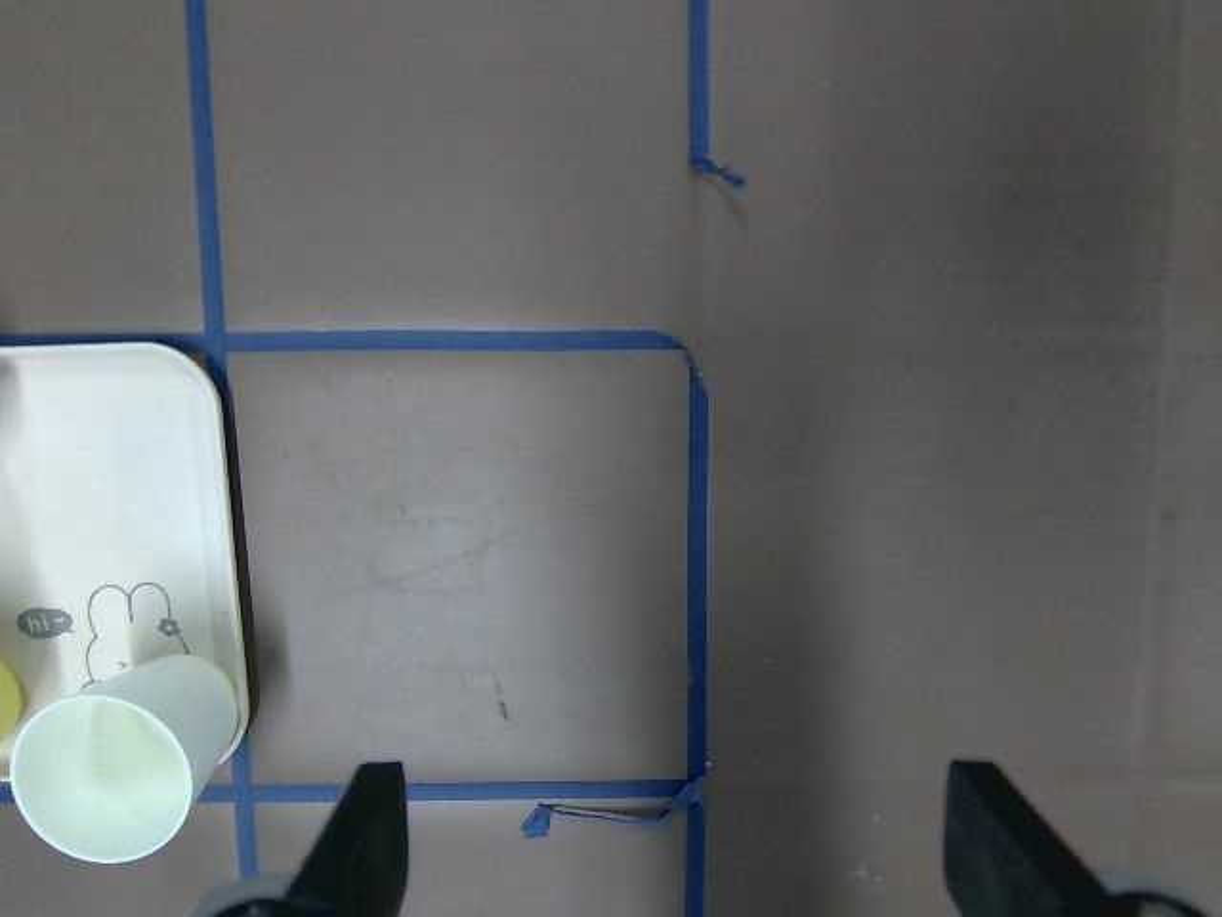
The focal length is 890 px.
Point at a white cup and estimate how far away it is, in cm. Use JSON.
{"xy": [111, 765], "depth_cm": 46.0}
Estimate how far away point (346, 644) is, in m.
0.46
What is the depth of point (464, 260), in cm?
43.7
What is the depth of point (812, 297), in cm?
44.4
